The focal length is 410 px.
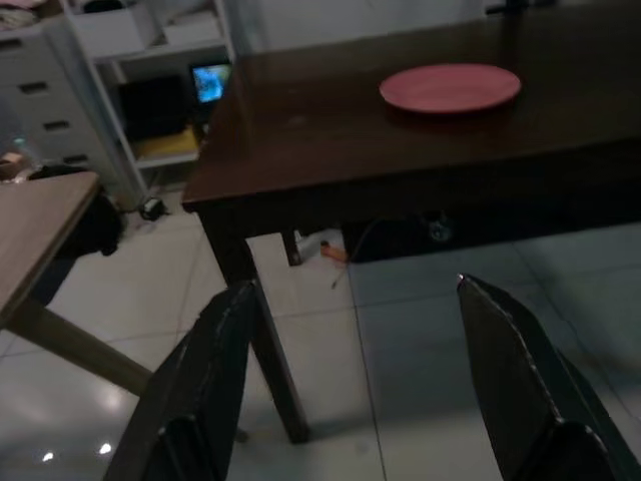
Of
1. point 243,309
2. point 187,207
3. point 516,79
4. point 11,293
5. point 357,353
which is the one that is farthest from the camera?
point 357,353

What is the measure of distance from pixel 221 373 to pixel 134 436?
18 millimetres

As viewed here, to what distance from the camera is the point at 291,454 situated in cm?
94.4

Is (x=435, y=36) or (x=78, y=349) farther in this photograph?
(x=435, y=36)

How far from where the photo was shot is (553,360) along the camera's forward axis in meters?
0.076

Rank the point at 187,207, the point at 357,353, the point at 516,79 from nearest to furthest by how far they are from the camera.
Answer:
the point at 187,207 < the point at 516,79 < the point at 357,353

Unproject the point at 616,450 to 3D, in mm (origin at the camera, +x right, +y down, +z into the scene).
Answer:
(43, 32, 62)

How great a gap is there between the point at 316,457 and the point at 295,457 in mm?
49

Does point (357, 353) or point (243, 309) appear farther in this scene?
point (357, 353)

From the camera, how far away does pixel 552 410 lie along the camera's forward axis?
2.65 inches

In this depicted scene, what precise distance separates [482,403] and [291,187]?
1.368 ft

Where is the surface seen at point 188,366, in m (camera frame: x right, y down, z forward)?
(-0.026, 0.024, 0.075)

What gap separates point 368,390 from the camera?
105.3 centimetres

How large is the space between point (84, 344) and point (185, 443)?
2.099 ft

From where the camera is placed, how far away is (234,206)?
19.71 inches

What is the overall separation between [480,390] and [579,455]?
0.096 feet

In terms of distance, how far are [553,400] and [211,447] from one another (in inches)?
2.31

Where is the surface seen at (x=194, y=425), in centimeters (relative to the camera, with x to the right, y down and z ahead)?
(-2.2, 3.1, 6.7)

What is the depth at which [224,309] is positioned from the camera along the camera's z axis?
9.2 centimetres

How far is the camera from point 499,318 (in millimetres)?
88

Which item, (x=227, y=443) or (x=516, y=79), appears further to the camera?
(x=516, y=79)

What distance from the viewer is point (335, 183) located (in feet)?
1.598

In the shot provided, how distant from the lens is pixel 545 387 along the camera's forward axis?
7.1 cm
